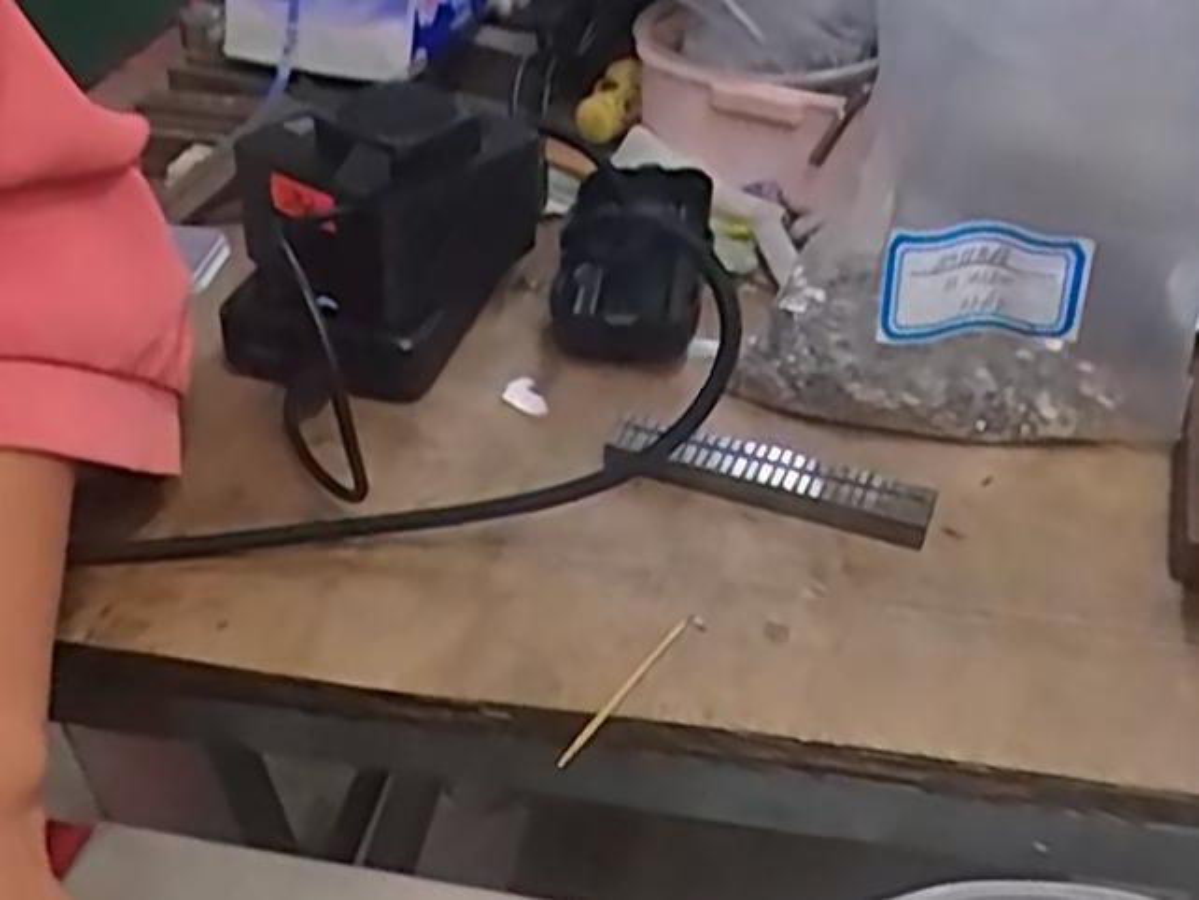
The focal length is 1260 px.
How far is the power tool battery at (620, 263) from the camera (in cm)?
45.9
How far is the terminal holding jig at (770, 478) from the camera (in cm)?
37.6
